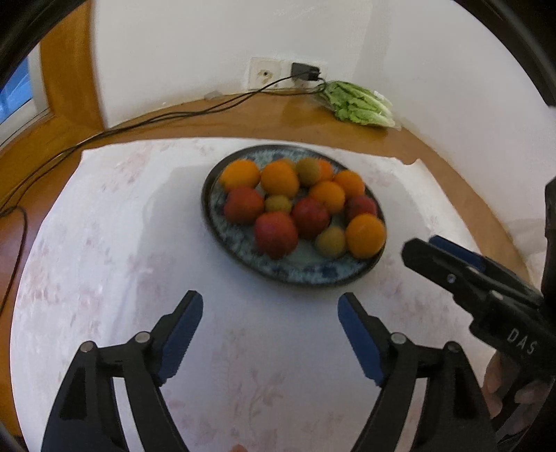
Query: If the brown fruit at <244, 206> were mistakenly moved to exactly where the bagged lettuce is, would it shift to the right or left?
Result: right
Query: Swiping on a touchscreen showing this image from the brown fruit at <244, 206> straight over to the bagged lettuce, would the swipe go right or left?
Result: right
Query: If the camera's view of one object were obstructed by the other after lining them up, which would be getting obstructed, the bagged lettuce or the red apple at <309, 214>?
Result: the bagged lettuce
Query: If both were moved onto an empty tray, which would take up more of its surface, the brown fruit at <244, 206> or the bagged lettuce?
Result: the bagged lettuce
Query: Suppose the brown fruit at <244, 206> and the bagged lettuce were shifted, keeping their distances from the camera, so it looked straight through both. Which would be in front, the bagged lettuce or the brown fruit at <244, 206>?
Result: the brown fruit
